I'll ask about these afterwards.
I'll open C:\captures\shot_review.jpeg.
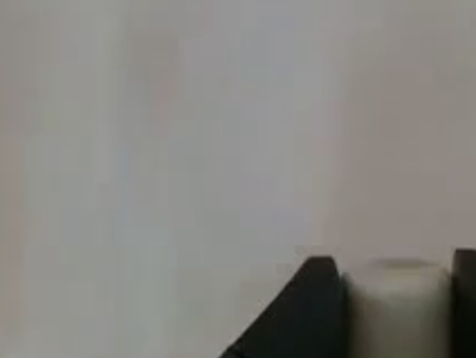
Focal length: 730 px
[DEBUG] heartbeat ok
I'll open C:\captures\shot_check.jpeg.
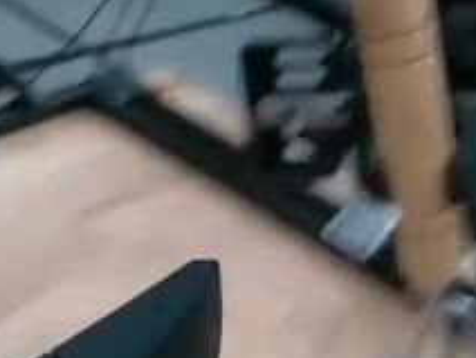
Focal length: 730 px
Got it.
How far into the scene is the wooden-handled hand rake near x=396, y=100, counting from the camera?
That's 6.6 inches.
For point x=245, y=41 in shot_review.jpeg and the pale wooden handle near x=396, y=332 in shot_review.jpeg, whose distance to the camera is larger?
Point x=245, y=41 in shot_review.jpeg is the farther one.
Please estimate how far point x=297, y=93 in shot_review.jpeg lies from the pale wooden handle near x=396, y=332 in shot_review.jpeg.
approx 4.7 inches
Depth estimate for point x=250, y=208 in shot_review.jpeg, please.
Depth: 8.0 inches.
